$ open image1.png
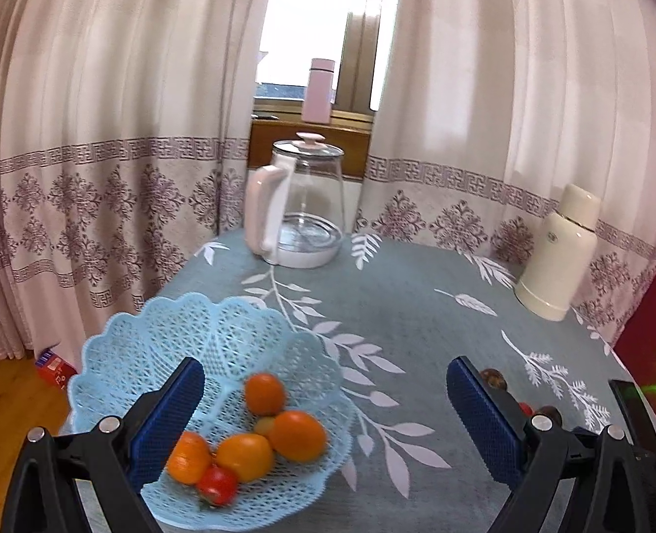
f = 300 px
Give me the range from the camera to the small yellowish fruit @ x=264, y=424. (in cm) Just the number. 21.1
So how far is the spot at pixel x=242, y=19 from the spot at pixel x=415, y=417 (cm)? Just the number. 78.4
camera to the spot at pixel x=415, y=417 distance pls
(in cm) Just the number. 26.1
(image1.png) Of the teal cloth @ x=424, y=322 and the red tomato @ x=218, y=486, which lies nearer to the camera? red tomato
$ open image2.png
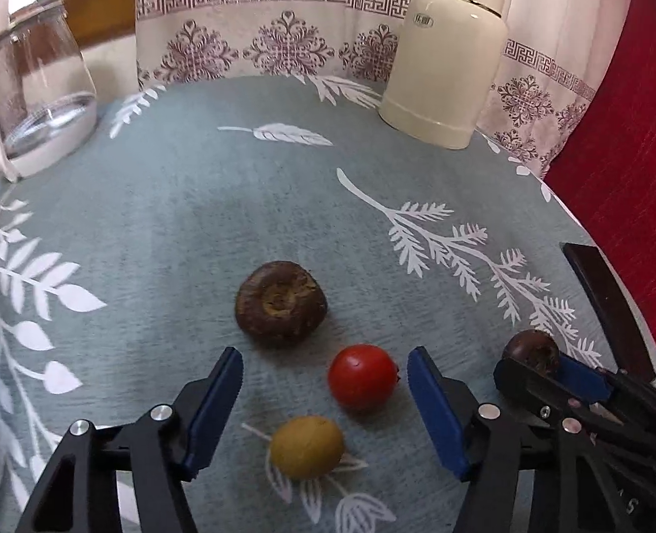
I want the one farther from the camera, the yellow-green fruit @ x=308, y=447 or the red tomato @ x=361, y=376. red tomato
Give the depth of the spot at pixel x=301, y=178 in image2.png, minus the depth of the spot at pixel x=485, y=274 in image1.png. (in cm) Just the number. -34.7
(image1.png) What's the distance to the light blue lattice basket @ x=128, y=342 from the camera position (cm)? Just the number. 22.1
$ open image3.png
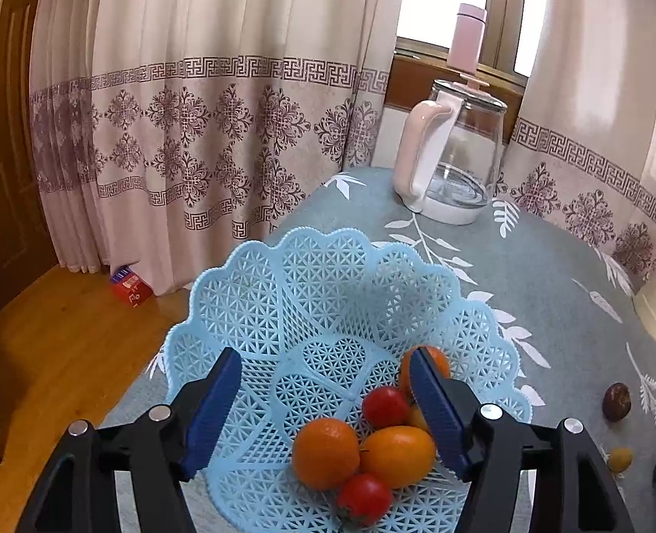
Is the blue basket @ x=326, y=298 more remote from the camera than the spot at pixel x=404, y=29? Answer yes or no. No
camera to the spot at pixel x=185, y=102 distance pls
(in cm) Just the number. 56.9
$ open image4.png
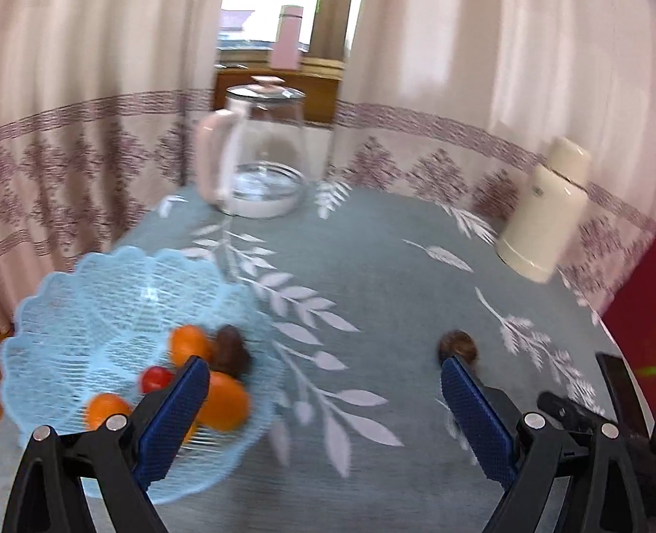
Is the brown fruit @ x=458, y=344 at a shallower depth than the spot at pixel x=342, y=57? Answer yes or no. Yes
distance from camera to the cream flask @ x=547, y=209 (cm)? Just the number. 39.0
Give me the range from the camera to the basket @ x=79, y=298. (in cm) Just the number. 20.2
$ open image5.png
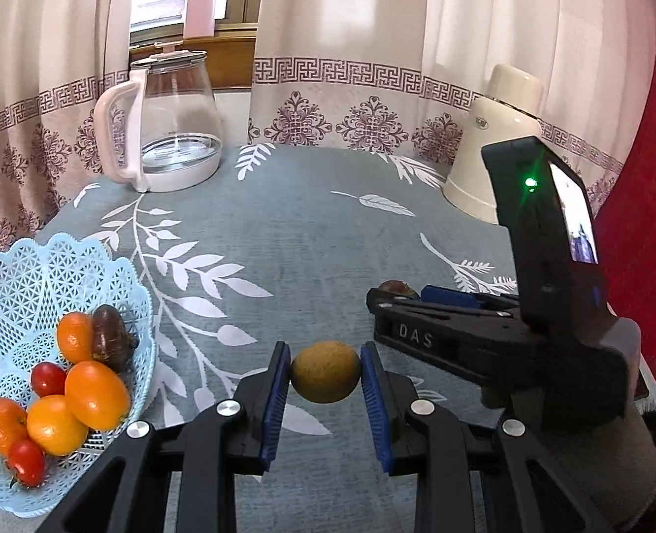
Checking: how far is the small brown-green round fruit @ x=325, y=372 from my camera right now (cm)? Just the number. 10.9
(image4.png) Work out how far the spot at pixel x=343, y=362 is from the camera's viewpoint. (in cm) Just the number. 26.2
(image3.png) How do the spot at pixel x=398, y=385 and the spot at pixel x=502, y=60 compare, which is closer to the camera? spot at pixel x=398, y=385
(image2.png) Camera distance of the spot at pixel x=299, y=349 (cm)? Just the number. 14.4
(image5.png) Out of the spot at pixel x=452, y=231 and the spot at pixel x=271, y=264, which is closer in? spot at pixel x=271, y=264
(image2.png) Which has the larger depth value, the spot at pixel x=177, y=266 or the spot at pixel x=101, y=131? spot at pixel x=101, y=131
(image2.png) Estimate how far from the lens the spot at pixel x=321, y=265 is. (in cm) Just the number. 17.7
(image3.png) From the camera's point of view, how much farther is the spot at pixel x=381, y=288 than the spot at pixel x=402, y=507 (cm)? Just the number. 11.4
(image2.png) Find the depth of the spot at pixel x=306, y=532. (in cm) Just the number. 8.8
